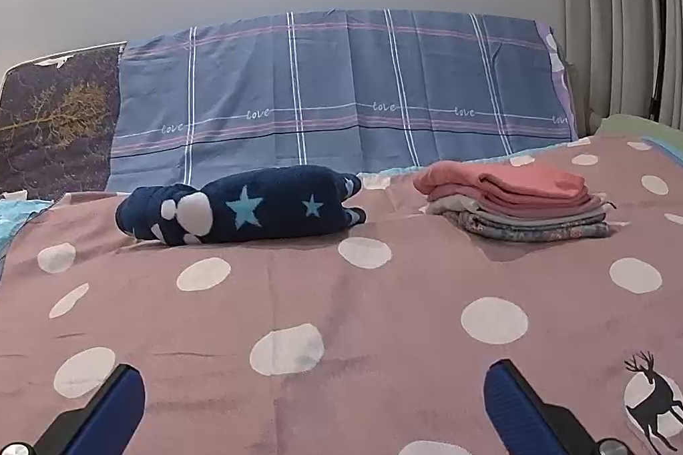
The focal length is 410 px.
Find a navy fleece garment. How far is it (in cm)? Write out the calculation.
Pixel: (272, 202)
Edge pixels: (237, 174), (242, 241)
Size in the image = √((242 - 237)² + (241 - 174)²) = 67 px
Physical size ≈ 8.6 cm
Distance from the camera = focal length · physical size / size in the image = 410 · 8.6 / 67 = 52.6 cm
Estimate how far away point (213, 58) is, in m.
1.125
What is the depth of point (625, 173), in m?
0.711
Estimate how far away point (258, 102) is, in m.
1.106
